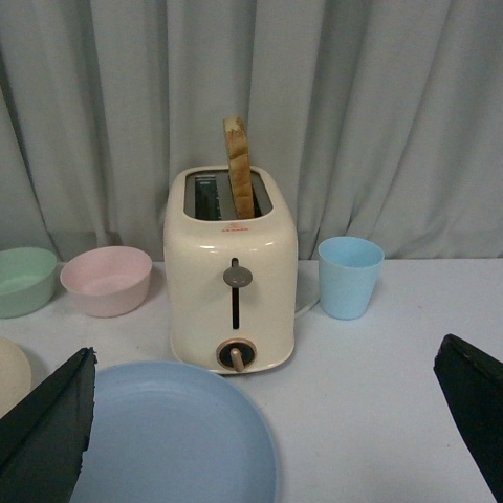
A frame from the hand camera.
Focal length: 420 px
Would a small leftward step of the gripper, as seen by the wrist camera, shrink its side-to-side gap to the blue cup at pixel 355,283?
no
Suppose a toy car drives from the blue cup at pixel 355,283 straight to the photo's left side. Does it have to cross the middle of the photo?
yes
